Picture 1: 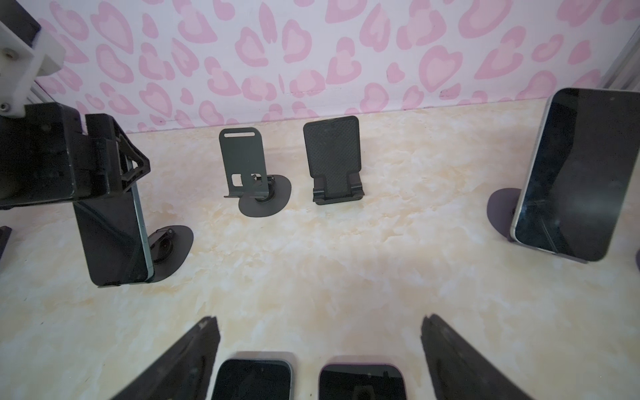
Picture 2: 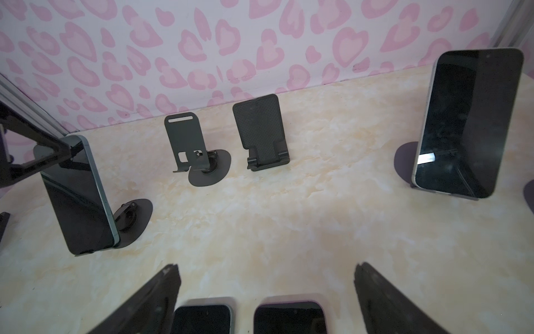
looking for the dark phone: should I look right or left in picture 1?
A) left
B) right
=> B) right
